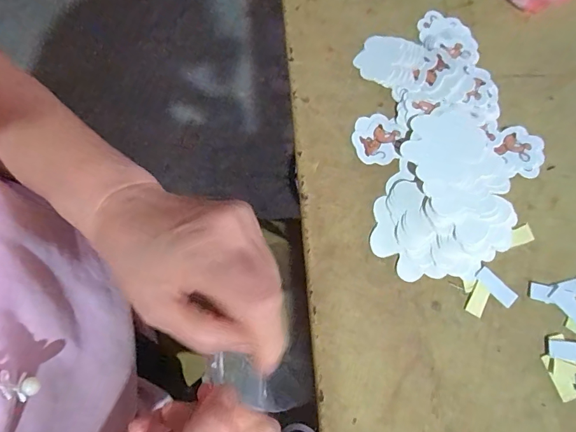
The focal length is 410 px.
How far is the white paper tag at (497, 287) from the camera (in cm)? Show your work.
Edges: (478, 271), (513, 304)
True size: about 3.1 cm
Size in pixels = sqrt((513 - 478)^2 + (304 - 271)^2) = 48 px
Depth = focal length * true size / size in pixels = 410 * 3.1 / 48 = 26.5 cm
